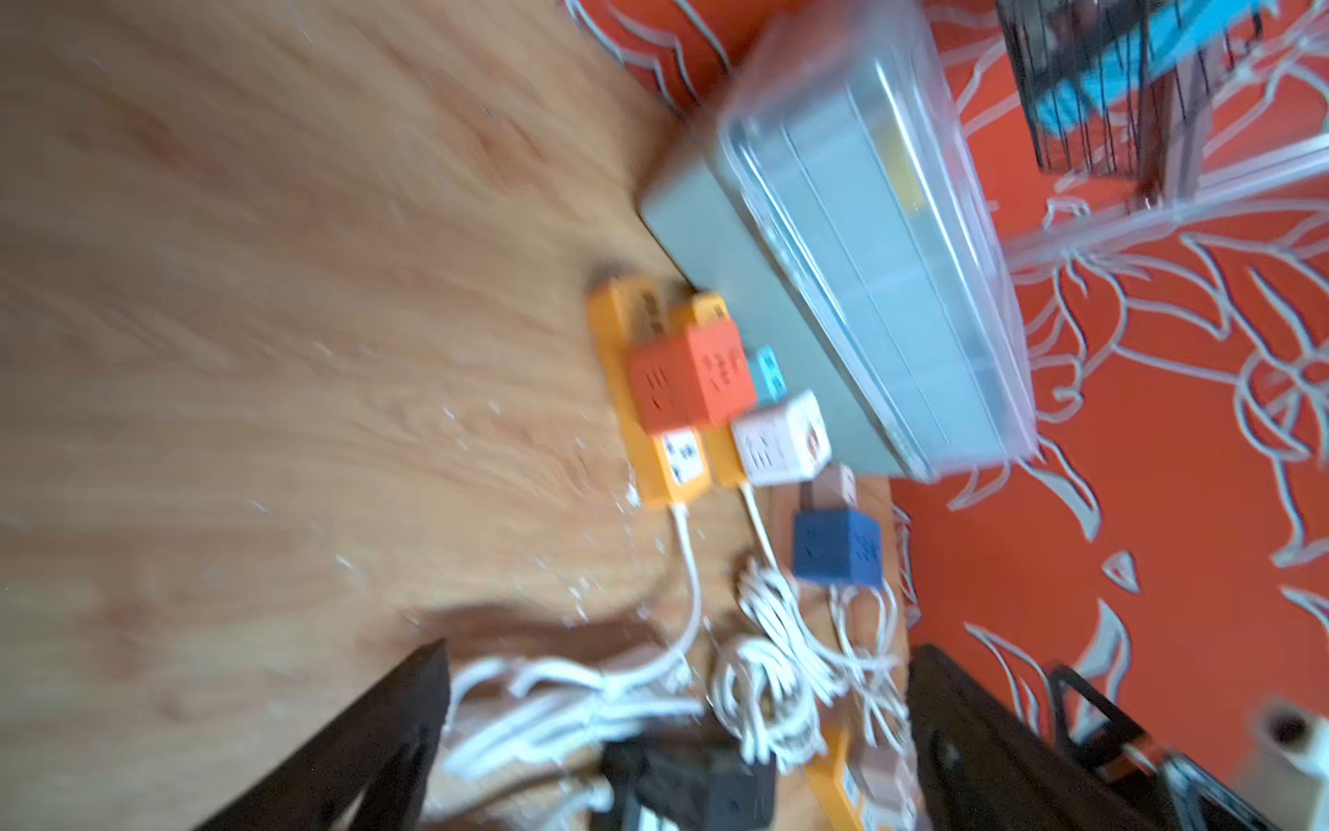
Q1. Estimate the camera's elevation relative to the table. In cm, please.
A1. It's 25.9 centimeters up.

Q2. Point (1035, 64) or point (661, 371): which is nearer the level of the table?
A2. It's point (661, 371).

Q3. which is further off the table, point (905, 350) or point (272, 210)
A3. Point (905, 350) is higher.

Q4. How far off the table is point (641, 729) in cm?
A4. Its height is 1.6 centimeters.

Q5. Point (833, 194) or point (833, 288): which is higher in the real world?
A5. It's point (833, 194).

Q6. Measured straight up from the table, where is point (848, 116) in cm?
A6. It's 17.6 centimeters up.

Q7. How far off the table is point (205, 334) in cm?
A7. Its height is 0.0 centimeters.

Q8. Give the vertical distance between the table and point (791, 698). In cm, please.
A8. Its height is 3.1 centimeters.

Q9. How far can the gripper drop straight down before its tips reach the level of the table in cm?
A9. The tips are 18.7 centimeters up.

